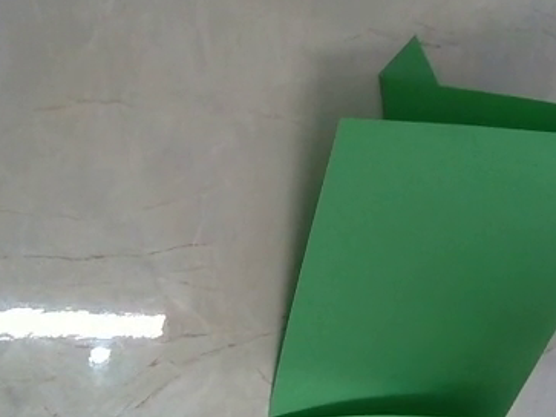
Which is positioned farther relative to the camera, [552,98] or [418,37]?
[552,98]

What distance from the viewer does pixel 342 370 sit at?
0.187 metres

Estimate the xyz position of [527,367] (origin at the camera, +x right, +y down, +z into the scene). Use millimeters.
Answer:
(84, 53, 207)

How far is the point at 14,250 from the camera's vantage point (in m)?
0.120

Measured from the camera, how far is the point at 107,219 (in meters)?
0.129

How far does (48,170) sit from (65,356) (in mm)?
45

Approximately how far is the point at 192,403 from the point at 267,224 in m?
0.054

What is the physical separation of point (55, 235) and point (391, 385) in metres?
0.120

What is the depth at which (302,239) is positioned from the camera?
0.165 meters

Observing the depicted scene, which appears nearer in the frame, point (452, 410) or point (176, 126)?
point (176, 126)

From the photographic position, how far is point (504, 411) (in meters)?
0.217

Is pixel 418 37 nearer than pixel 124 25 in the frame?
No

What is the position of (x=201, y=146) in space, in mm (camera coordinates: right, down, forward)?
(-17, -14, 136)

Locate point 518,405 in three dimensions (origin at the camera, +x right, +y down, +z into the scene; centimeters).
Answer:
(11.0, 9.0, 28.2)

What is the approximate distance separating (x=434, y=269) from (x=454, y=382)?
0.052 meters

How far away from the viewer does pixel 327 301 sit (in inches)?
6.75

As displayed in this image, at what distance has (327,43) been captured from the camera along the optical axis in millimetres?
144

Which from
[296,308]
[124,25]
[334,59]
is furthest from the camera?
[296,308]

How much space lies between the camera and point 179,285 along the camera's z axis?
14.7 cm

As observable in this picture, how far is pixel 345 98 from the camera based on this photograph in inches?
6.07

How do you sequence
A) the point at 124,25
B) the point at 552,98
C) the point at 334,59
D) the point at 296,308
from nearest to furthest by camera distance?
1. the point at 124,25
2. the point at 334,59
3. the point at 296,308
4. the point at 552,98

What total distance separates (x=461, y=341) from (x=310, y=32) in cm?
11.0
